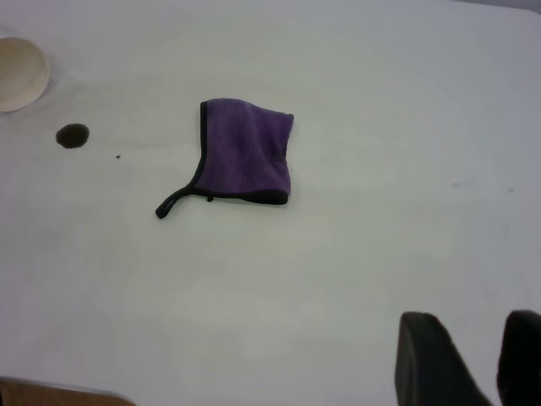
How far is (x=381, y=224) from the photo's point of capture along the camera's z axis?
21.15 inches

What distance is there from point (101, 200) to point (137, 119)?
0.114 metres

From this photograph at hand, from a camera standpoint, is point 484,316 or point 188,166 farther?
point 188,166

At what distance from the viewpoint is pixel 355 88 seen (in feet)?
2.096

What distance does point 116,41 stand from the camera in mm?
669

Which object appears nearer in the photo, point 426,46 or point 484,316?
point 484,316

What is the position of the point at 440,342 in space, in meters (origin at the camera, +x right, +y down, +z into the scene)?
(0.036, 0.028, 0.107)

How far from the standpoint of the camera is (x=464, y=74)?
656 mm

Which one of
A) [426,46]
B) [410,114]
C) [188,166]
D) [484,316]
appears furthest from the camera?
[426,46]

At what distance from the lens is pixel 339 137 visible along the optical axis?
597mm

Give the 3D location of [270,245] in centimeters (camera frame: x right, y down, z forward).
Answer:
(0.5, 3.9, 52.0)

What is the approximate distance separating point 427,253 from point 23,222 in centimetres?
41.0

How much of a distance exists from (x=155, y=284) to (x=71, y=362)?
98 millimetres

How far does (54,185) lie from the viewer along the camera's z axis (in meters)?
0.551

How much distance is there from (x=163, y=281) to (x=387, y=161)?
27.8cm

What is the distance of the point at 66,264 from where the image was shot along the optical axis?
0.503 m

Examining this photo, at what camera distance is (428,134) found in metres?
0.603

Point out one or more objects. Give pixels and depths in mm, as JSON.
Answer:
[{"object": "stain", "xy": [73, 134], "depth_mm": 587}, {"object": "rag", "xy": [246, 151], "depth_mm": 569}]
